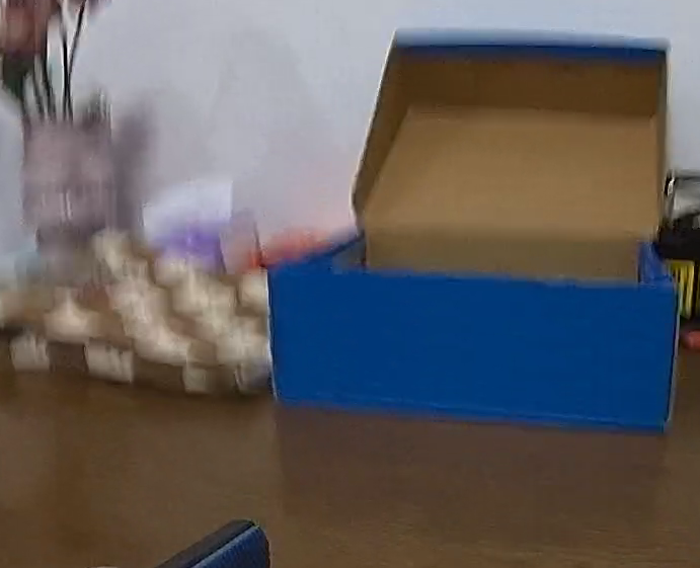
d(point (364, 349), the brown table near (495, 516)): 18 centimeters.
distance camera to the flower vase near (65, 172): 90 centimeters.
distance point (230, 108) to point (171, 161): 11 centimeters.
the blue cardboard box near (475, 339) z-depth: 51 centimeters.
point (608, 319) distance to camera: 48 centimeters.
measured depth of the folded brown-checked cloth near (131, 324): 66 centimeters.
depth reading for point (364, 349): 54 centimeters.
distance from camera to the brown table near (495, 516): 39 centimeters.
